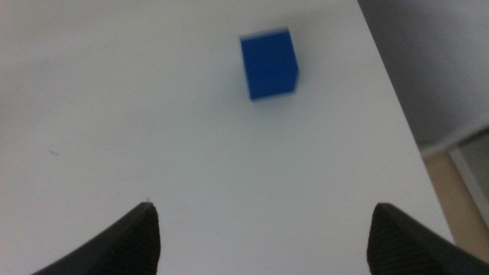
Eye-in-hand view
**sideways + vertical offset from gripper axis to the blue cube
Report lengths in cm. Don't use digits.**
Two centimetres right and three centimetres up.

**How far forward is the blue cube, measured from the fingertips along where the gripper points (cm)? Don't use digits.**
Twenty-four centimetres.

